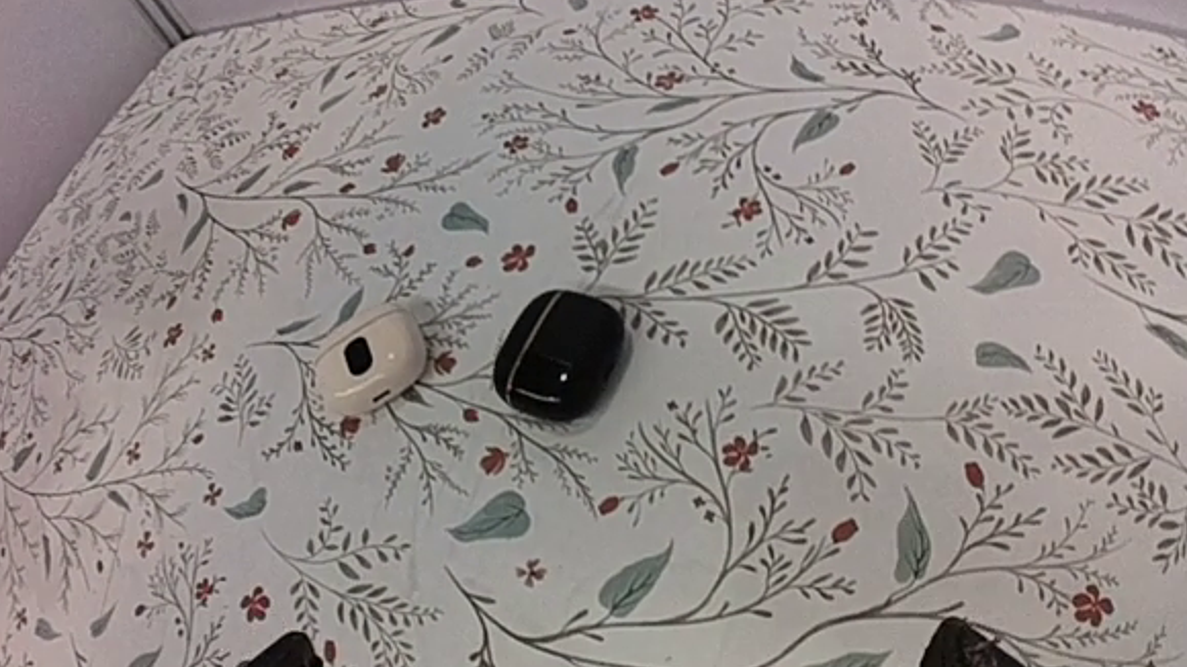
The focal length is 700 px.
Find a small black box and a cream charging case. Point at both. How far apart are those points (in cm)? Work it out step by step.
Small black box: pixel (557, 361), depth ≈ 26.1 cm
Cream charging case: pixel (371, 361), depth ≈ 28.6 cm
Gap in the image plane ≈ 8.2 cm
Depth gap = 28.6 - 26.1 = 2.5 cm
Straight-line distance = sqrt(gap in the image plane^2 + depth gap^2) = sqrt(8.2^2 + 2.5^2) = 8.6 cm
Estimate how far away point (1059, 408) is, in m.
0.217
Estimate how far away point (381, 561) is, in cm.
25.9
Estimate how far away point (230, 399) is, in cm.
32.9
